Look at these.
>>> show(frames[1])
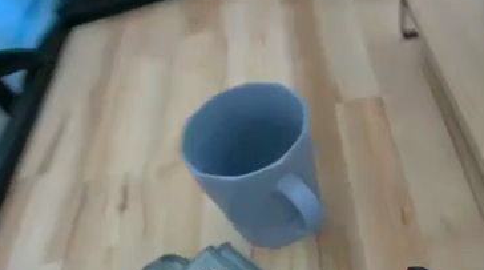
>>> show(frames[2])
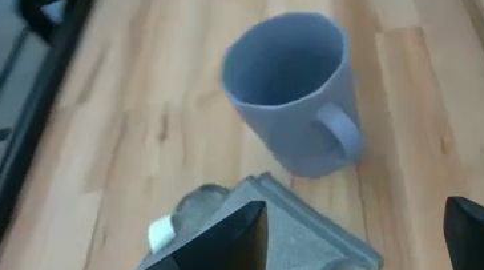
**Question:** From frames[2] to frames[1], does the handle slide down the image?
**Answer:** Yes

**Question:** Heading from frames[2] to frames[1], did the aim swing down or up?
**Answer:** Up

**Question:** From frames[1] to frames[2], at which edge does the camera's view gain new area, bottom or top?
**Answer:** Bottom

